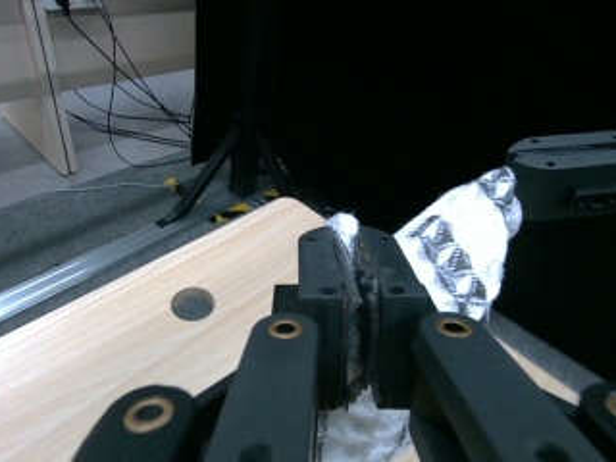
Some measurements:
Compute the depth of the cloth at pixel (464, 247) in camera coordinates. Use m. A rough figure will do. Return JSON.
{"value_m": 0.13}
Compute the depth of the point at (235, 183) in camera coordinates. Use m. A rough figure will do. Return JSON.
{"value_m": 1.62}
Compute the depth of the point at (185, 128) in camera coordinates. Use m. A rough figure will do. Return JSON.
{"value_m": 2.00}
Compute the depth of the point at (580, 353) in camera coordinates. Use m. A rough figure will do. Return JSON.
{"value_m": 0.96}
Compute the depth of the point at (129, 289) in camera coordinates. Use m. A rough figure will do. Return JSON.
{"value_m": 0.48}
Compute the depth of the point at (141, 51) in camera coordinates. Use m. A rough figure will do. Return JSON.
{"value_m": 1.52}
